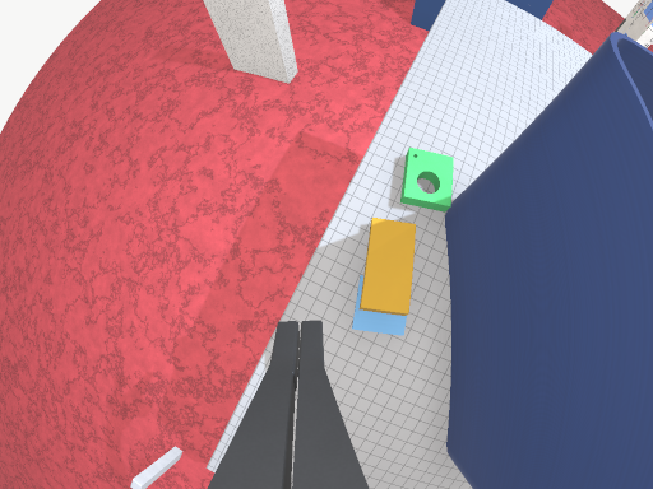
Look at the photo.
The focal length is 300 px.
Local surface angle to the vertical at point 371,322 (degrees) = 90
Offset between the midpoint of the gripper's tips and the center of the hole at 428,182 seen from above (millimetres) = 183
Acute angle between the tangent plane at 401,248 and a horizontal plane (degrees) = 10
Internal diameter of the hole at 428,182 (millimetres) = 28
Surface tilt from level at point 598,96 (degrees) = 90
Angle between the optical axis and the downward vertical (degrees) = 11
